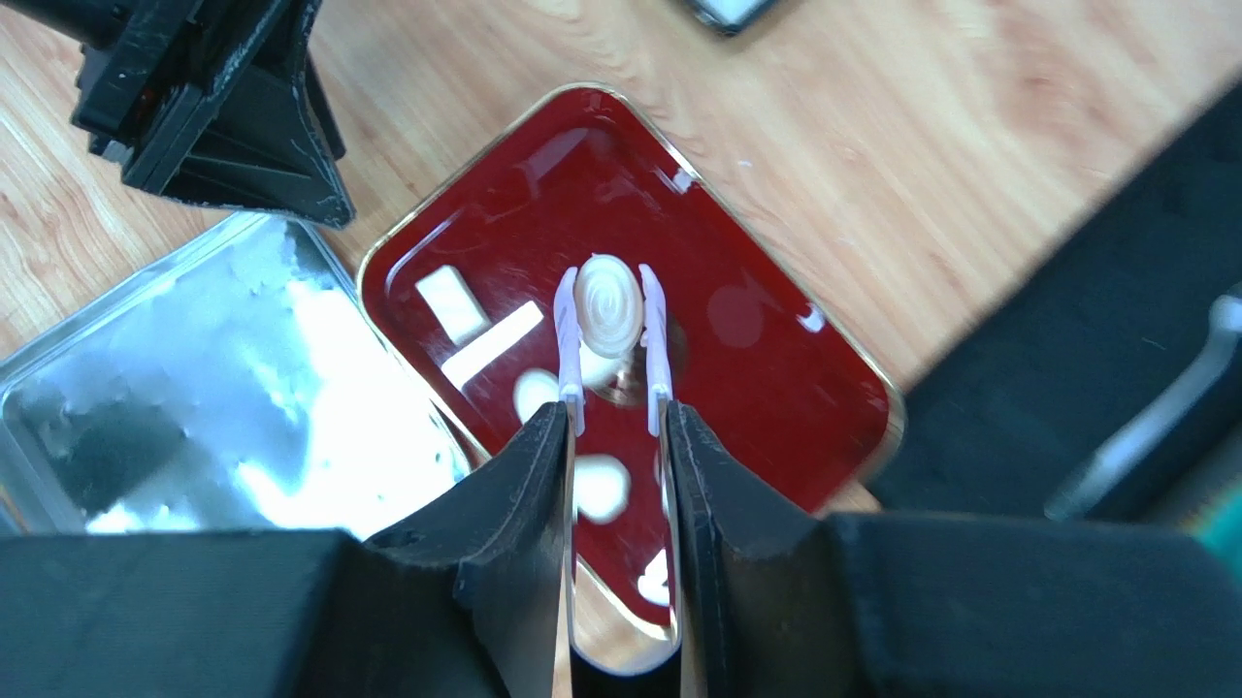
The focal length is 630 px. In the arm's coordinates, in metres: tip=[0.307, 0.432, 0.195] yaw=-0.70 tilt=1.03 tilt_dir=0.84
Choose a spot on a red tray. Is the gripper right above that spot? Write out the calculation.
Red tray: pixel (579, 187)
Where the gripper would land: (597, 429)
Gap right in the picture ≈ -0.009 m
Gap up in the picture ≈ 0.124 m
Picture right, in the arm's axes = (cos(yaw), sin(yaw)) = (cos(-0.70), sin(-0.70)) = (0.765, -0.644)
Picture up, in the arm's axes = (-sin(yaw), cos(yaw)) = (0.644, 0.765)
Move = gap right × picture right + gap up × picture up = -0.009 × (0.765, -0.644) + 0.124 × (0.644, 0.765) = (0.073, 0.101) m
Goal = tip + move = (0.307, 0.432) + (0.073, 0.101) = (0.380, 0.533) m
Length of the move = √(0.073² + 0.101²) = 0.125 m
Lined up (within 0.02 m)? 0.125 ≥ 0.02, so no
